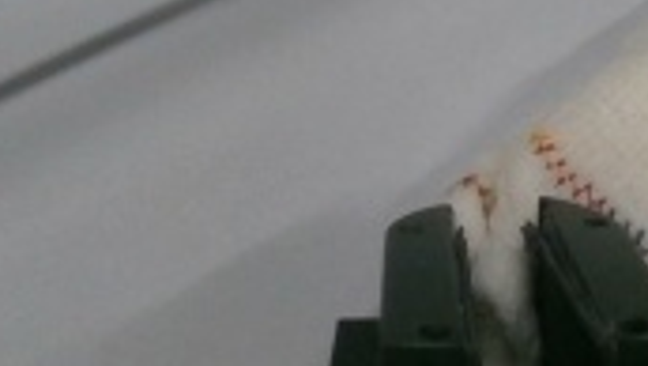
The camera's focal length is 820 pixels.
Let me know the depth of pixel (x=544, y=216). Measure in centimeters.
9.1 centimeters
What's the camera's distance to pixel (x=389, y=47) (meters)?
0.136 meters
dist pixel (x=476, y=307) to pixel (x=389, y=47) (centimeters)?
5.8 centimeters
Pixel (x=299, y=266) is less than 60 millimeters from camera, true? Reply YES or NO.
NO
